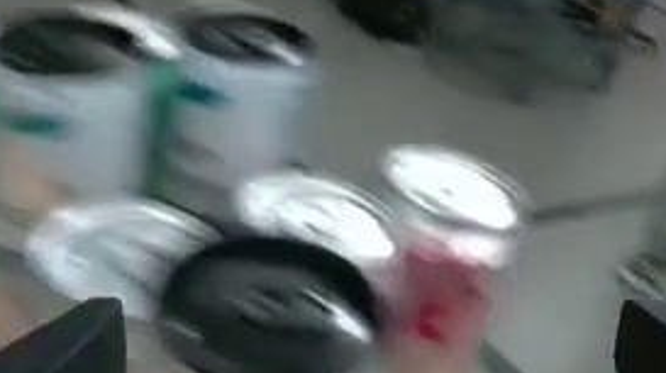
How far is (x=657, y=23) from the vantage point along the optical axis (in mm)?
4509

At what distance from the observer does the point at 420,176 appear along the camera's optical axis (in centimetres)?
31.1

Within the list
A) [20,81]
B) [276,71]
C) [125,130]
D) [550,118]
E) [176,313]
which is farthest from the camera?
[550,118]

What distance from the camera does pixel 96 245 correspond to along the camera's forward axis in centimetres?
23.4

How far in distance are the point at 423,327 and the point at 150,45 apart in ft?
0.479

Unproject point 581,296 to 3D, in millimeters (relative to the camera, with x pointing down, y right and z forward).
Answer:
(301, 680, 2181)

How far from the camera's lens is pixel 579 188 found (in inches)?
107.51

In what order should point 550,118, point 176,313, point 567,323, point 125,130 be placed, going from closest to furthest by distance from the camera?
point 176,313 < point 125,130 < point 567,323 < point 550,118

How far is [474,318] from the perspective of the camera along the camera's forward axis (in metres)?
0.305

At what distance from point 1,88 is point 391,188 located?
5.57 inches

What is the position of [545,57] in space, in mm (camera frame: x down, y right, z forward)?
(-565, 928, 3514)

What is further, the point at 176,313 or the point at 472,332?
the point at 472,332

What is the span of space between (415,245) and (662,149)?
312.6 cm

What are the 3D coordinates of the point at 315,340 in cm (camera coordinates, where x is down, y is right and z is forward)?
(3.2, -0.4, 16.7)

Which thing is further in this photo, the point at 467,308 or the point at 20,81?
the point at 467,308

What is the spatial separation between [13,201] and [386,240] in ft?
0.420

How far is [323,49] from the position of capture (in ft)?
11.055

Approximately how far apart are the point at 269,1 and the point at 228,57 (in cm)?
359.6

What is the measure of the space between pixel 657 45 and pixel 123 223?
174.79 inches

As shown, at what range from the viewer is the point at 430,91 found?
321.8cm

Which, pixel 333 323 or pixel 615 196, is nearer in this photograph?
pixel 333 323

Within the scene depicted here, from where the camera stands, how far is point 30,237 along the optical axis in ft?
0.894

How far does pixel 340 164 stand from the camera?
2.560 metres
